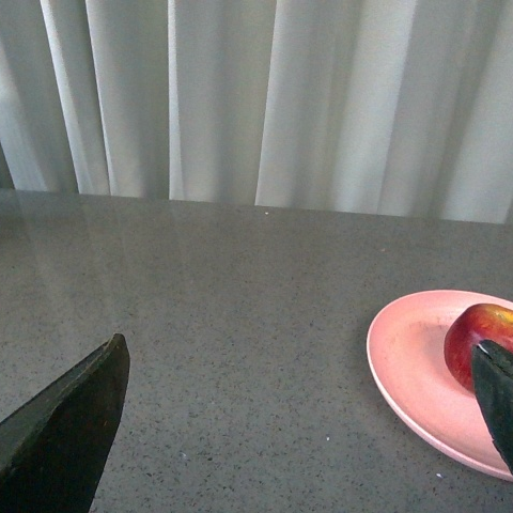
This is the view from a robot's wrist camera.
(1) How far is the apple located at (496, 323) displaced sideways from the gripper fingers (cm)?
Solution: 19.9 cm right
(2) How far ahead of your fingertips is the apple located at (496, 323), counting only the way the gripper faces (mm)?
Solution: 214 mm
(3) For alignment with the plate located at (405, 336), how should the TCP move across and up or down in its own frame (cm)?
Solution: 15.0 cm right, 22.4 cm down
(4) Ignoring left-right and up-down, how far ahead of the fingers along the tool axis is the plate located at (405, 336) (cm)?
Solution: 27.5 cm
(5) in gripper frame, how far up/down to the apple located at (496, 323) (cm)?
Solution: 16.0 cm down
